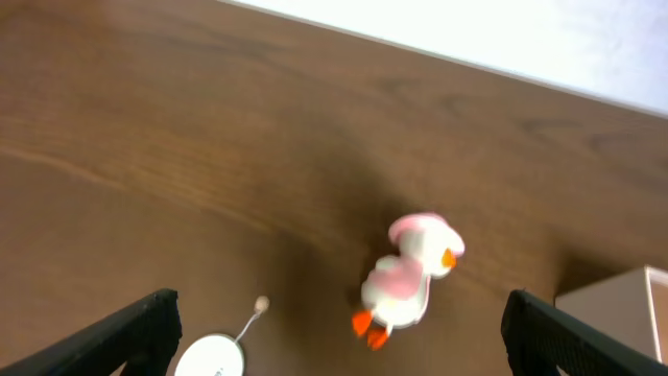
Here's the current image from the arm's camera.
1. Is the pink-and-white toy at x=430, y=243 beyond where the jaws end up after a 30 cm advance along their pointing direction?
No
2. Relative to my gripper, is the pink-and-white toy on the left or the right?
Right
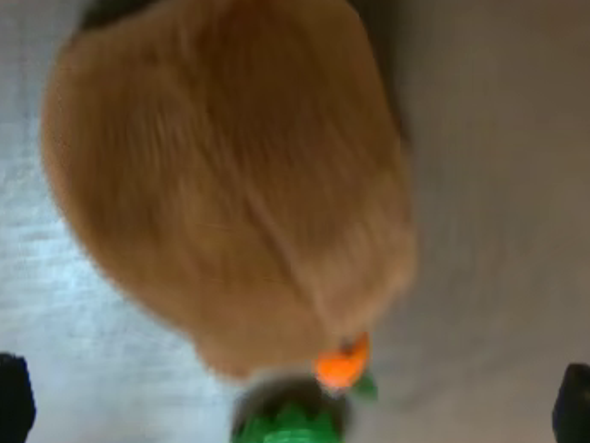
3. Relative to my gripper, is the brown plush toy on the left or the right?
Left
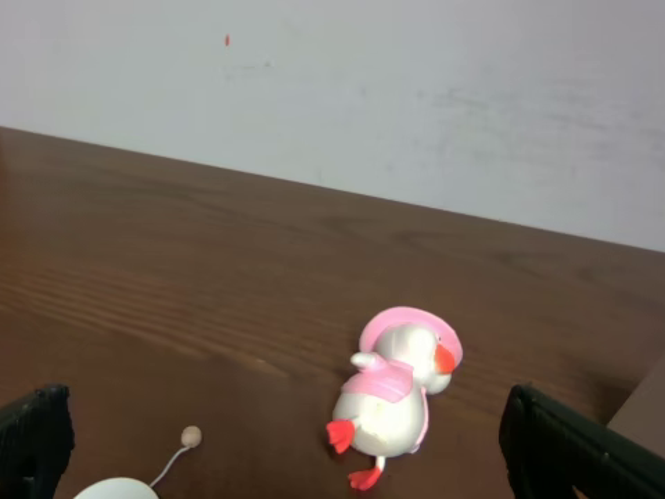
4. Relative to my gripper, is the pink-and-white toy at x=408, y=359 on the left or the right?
Right
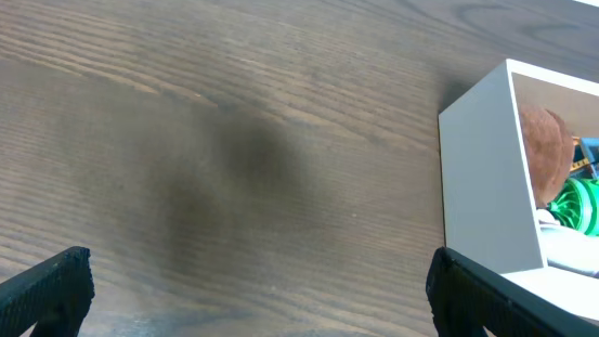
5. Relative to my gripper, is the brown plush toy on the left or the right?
Right
